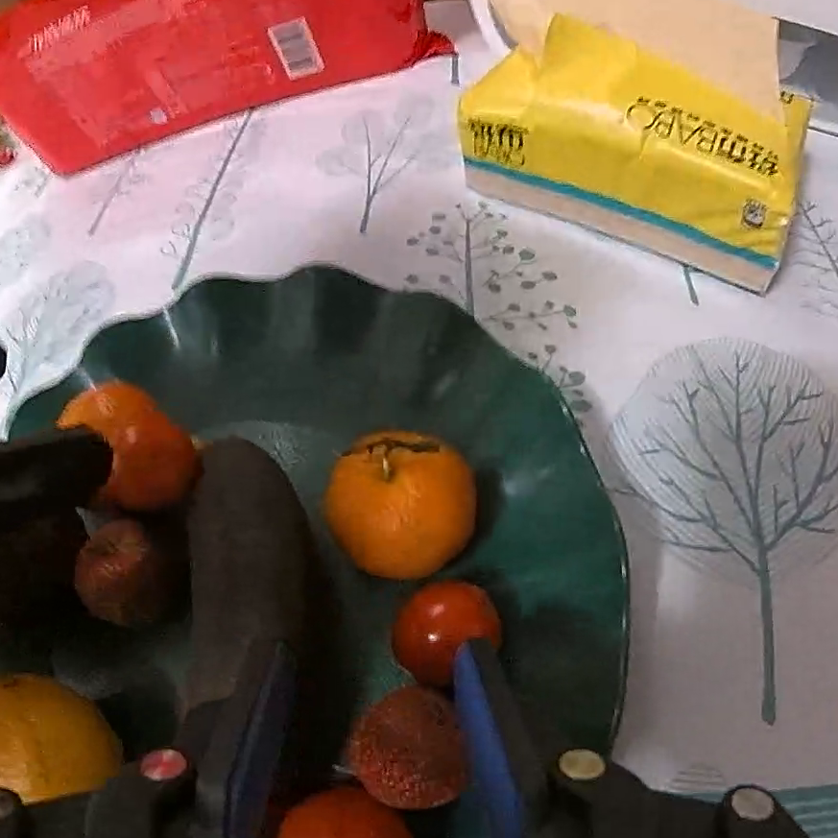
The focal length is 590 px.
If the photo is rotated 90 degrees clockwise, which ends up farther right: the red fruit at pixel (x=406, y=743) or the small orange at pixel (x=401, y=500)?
the small orange
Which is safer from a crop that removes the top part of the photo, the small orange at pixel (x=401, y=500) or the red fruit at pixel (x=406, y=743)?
the red fruit
